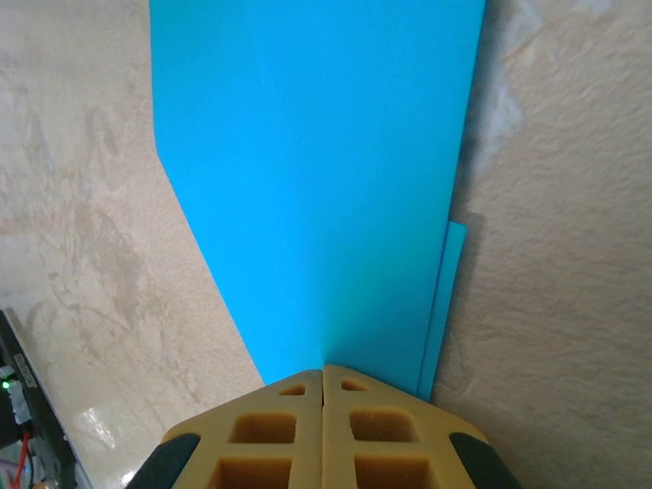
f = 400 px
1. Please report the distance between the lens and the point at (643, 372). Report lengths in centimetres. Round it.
5 centimetres
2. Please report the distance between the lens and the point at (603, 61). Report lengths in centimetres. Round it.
5 centimetres
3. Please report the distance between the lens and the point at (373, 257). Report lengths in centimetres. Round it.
8 centimetres
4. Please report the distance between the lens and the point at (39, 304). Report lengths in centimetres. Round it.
28 centimetres
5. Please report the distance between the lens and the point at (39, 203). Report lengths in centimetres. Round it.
23 centimetres
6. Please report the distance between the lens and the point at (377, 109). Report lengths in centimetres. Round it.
7 centimetres
